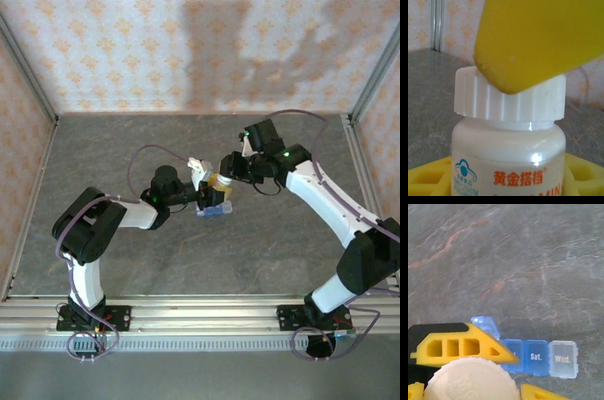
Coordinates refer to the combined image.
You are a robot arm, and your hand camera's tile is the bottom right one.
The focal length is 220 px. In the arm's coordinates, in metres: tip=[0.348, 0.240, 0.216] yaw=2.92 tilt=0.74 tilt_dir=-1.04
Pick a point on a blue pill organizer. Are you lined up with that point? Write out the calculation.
Blue pill organizer: pixel (535, 357)
Where the gripper would land if it went straight down: (474, 396)
Offset right in the image ≈ -0.026 m, after correcting for the viewing angle (in raw pixels, the point is right of the landing spot)
Offset up in the image ≈ -0.007 m, after correcting for the viewing angle (in raw pixels, the point is above the landing spot)
Image right, in the arm's axes = (cos(yaw), sin(yaw)) = (cos(2.92), sin(2.92)) = (-0.976, 0.220)
Image up, in the arm's axes = (-sin(yaw), cos(yaw)) = (-0.220, -0.976)
Move = offset right × image right + offset up × image up = -0.026 × (-0.976, 0.220) + (-0.007) × (-0.220, -0.976) = (0.027, 0.001) m
Goal = tip + move = (0.348, 0.240) + (0.027, 0.001) = (0.375, 0.241) m
Length of the move = √(0.027² + 0.001²) = 0.027 m
Lined up (within 0.02 m)? 0.027 ≥ 0.02, so no
